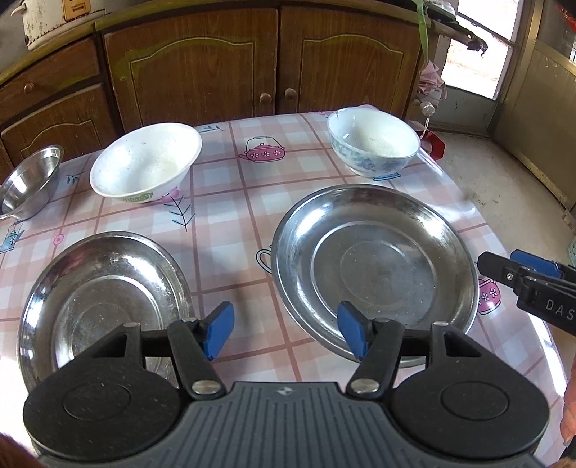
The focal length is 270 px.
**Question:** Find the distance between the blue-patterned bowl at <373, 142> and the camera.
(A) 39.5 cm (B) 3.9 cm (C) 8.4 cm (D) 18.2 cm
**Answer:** A

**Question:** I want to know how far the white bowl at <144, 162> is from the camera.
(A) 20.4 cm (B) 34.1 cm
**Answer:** B

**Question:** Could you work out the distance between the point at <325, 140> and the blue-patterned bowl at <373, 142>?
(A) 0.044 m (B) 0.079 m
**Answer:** B

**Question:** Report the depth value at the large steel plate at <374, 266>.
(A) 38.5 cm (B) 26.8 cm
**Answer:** B

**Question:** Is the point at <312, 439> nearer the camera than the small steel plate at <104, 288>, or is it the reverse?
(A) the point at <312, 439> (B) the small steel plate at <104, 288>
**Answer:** A

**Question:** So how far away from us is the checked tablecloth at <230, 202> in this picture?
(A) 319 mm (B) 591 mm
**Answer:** A

